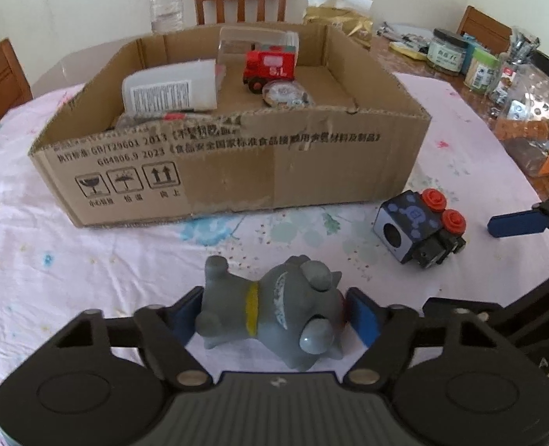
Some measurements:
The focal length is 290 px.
- How far is the pink floral tablecloth at (x=85, y=258) from me, looking through this camera in mm?
- 173 mm from the camera.
- What distance separates the yellow collar at (x=252, y=309) from the camera in mm?
- The yellow collar at (x=252, y=309) sits about 122 mm away.
- Report the depth value at the surface at (x=286, y=300). Answer in mm.
- It's 118 mm away.
